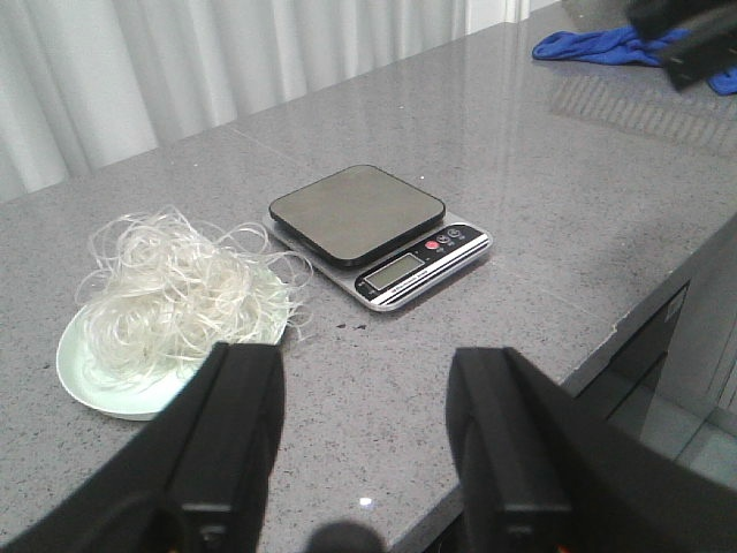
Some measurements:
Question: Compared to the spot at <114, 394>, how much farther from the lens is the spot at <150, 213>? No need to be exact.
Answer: 24 centimetres.

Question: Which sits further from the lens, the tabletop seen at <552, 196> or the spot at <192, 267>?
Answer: The tabletop seen at <552, 196>.

